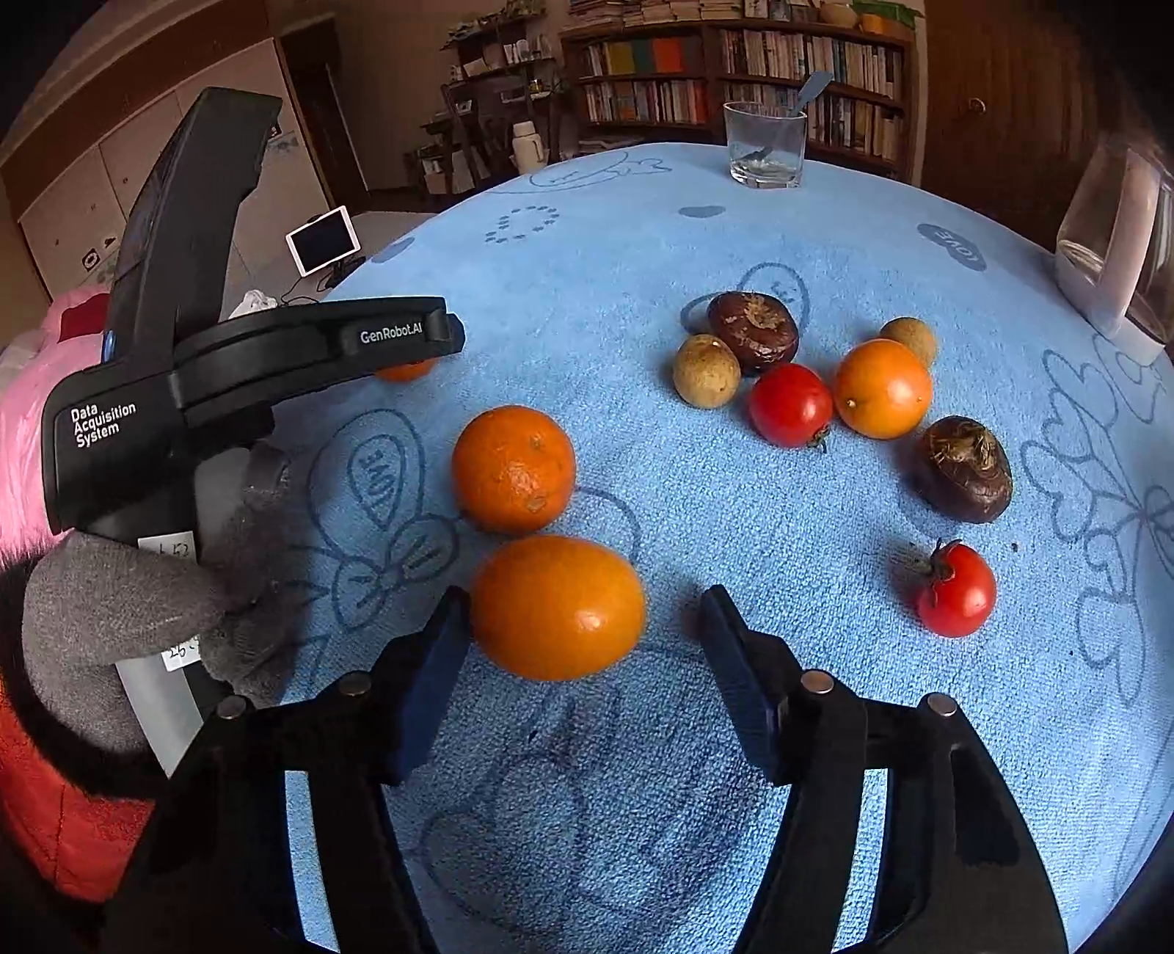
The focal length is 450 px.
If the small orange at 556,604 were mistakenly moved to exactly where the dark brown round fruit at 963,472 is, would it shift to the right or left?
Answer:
Right.
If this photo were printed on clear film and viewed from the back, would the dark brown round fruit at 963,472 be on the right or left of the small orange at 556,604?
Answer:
Left.
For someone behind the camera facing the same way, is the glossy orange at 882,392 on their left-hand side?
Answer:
No.
